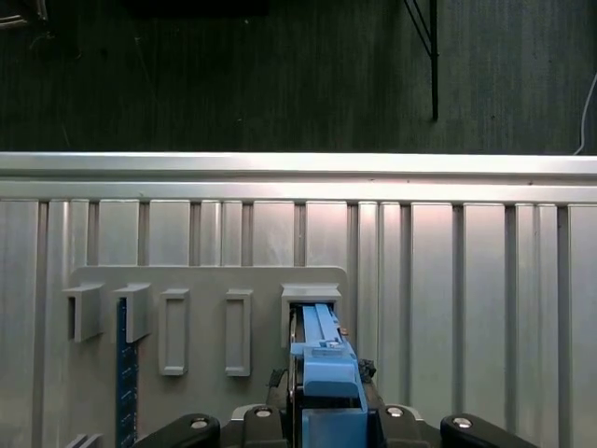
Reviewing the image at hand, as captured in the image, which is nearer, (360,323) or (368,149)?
(360,323)

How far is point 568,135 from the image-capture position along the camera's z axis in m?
1.097

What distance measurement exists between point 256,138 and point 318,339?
1001 mm

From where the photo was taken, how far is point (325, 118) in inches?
43.37

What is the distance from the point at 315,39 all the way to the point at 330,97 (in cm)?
18.4

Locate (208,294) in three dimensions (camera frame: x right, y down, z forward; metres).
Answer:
(-0.066, 0.048, 0.269)

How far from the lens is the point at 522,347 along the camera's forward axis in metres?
0.275

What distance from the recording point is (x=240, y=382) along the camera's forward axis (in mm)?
267

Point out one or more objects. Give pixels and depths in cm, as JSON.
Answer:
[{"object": "blue carrier", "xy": [322, 360], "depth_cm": 12.6}]

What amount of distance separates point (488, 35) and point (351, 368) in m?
1.298

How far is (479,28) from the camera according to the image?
110.8 cm

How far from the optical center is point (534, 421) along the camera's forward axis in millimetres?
274

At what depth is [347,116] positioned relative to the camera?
1.101m

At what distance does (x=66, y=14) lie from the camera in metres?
1.127

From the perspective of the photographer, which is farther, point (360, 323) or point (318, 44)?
point (318, 44)

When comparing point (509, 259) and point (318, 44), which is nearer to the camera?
point (509, 259)

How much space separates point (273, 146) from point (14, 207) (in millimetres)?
866

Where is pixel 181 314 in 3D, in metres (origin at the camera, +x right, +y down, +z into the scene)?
(-0.083, 0.061, 0.262)
